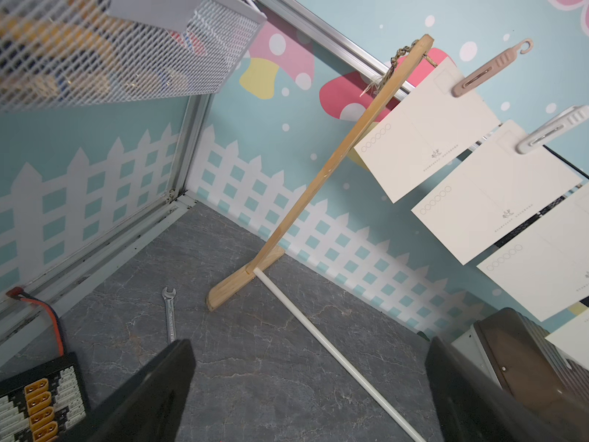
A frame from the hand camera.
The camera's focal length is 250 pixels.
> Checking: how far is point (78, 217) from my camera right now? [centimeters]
Approximately 39.2cm.
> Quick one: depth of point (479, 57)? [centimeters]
Approximately 39.8cm.
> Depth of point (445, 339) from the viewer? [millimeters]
Approximately 696mm.
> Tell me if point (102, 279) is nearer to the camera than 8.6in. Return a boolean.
False
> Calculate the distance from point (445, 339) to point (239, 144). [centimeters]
Approximately 74.8cm.
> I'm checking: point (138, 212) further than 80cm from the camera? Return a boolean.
False
